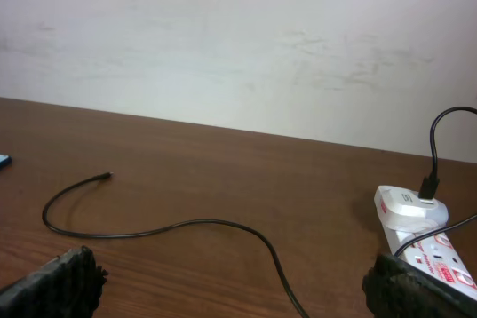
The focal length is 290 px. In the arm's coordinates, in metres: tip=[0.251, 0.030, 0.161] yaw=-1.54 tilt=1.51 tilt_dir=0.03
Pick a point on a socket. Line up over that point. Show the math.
Socket: pixel (425, 243)
Spot straight below the gripper: below the picture
Offset right in the picture ≈ 0.220 m
Offset up in the picture ≈ 0.173 m
Picture right, in the arm's axes = (cos(yaw), sin(yaw)) = (cos(-1.54), sin(-1.54)) = (0.031, -1.000)
Picture up, in the arm's axes = (-sin(yaw), cos(yaw)) = (1.000, 0.031)
Move = offset right * picture right + offset up * picture up = 0.220 * (0.031, -1.000) + 0.173 * (1.000, 0.031) = (0.180, -0.215) m
Target = tip + move = (0.251, 0.030) + (0.180, -0.215) = (0.431, -0.185) m
Distance to move = sqrt(0.180^2 + (-0.215)^2) = 0.280 m
Lined up before the move (within 0.02 m)? 0.280 >= 0.02, so no
